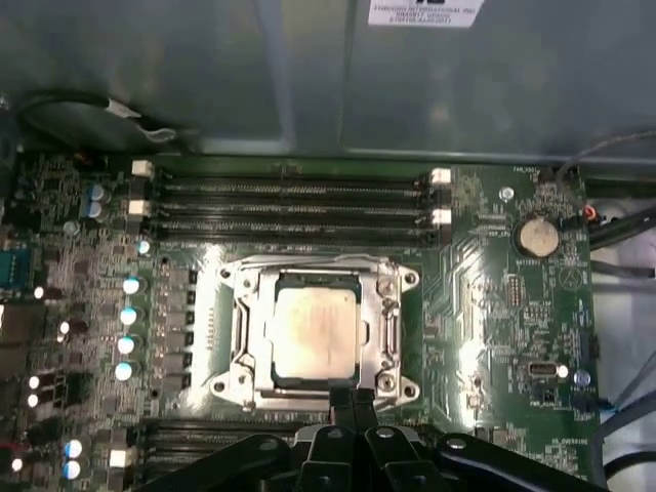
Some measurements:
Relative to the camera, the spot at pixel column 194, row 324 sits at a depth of 20.3 cm.
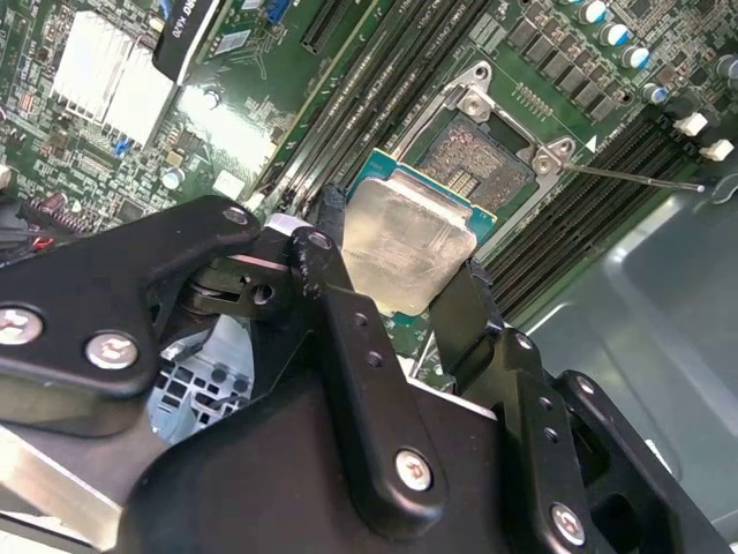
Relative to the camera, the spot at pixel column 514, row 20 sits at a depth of 19.2 cm.
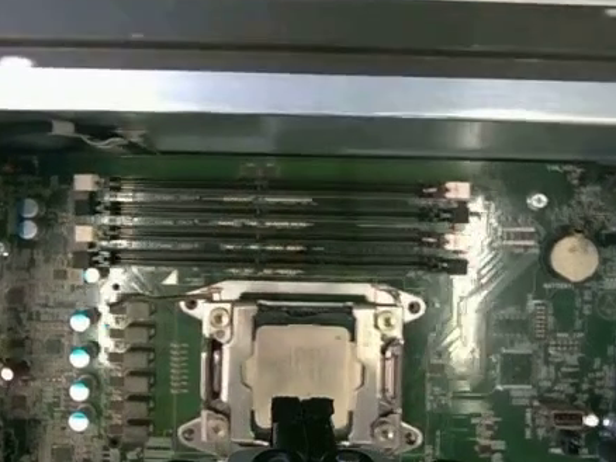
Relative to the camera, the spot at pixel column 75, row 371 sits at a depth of 23.1 cm.
